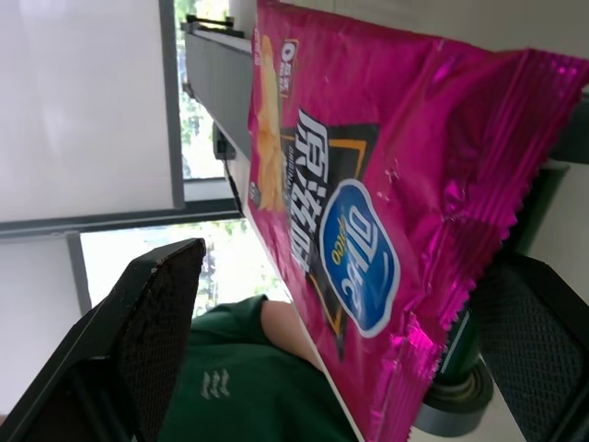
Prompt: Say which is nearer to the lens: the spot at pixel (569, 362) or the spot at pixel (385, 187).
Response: spot at pixel (569, 362)

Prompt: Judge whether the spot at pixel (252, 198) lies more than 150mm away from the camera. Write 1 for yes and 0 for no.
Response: 1

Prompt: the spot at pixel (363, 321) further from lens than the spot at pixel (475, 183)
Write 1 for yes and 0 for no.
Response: 1

